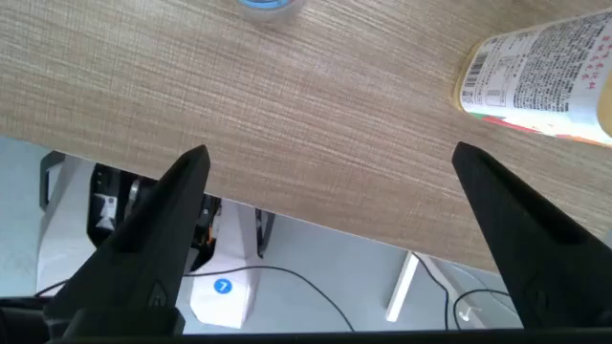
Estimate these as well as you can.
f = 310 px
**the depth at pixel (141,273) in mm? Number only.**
68

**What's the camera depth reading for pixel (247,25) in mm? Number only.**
229

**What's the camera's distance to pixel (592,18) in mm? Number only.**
151

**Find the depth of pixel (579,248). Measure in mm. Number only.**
72

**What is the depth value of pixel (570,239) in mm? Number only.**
75

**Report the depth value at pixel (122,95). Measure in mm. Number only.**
235

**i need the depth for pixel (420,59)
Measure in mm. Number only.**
242

